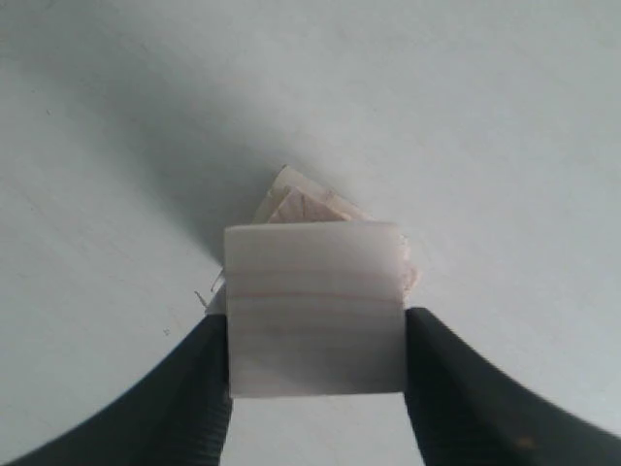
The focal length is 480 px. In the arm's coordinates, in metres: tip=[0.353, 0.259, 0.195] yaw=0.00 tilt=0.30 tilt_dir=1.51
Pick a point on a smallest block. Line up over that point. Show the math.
Smallest block: at (314, 300)
Spot straight below the gripper: (315, 348)
Gap right in the image ~ -0.001 m
Gap up in the image ~ 0.014 m
Image right, in the arm's axes = (cos(yaw), sin(yaw)) = (cos(0.00), sin(0.00)) = (1.000, 0.000)
Image up, in the arm's axes = (-sin(yaw), cos(yaw)) = (0.000, 1.000)
Move = gap right * image right + gap up * image up = -0.001 * (1.000, 0.000) + 0.014 * (0.000, 1.000) = (-0.001, 0.014) m
Target = tip + move = (0.353, 0.259) + (-0.001, 0.014) = (0.352, 0.273) m
Distance to move = sqrt((-0.001)**2 + 0.014**2) = 0.014 m
Lined up already (within 0.02 m)? 0.014 < 0.02, so yes
